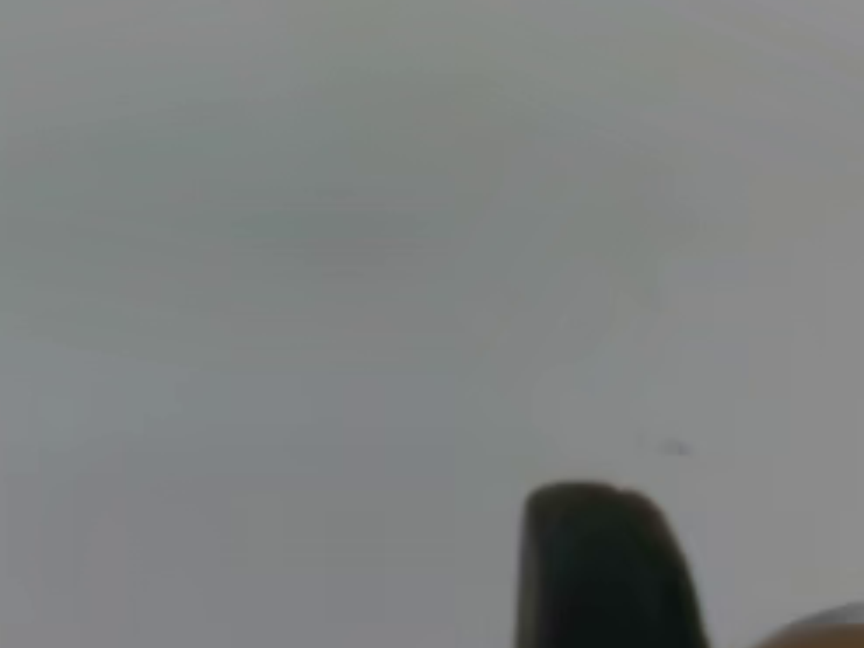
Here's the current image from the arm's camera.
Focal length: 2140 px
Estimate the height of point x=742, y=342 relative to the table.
0.00 metres
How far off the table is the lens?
0.46 metres
